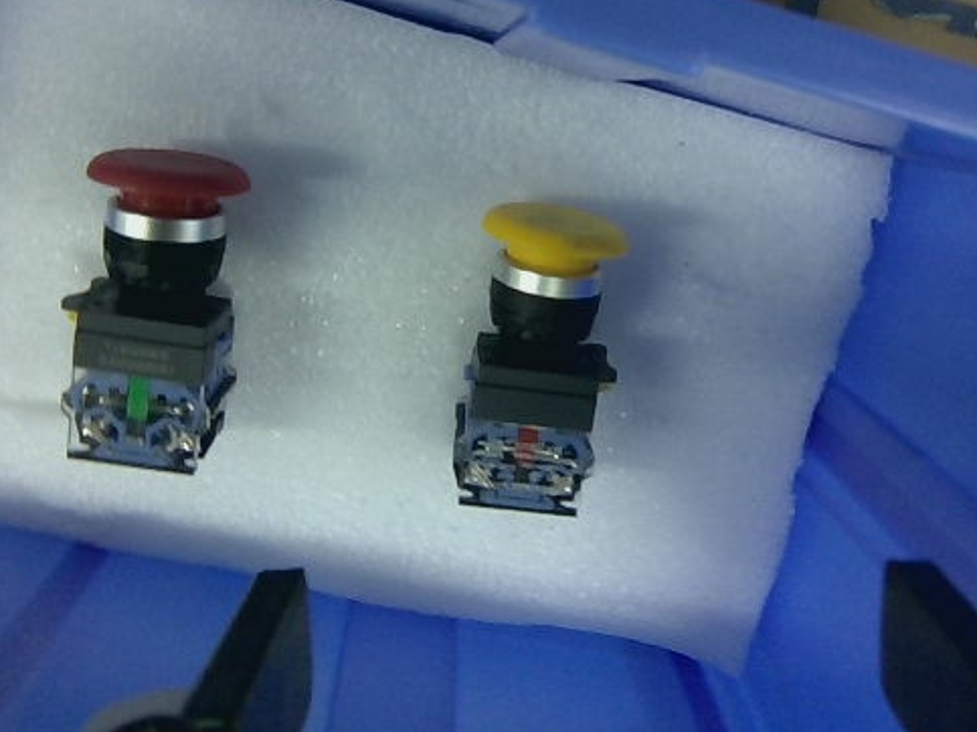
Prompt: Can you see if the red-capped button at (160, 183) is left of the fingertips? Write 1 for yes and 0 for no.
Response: 1

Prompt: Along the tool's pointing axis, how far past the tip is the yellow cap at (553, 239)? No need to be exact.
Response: 8 centimetres

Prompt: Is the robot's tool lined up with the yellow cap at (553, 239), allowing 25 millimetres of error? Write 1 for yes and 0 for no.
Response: 0

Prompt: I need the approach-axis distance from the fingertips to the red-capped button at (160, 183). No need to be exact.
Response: 7 centimetres

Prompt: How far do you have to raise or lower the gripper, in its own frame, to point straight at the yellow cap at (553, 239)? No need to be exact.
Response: 5 centimetres up

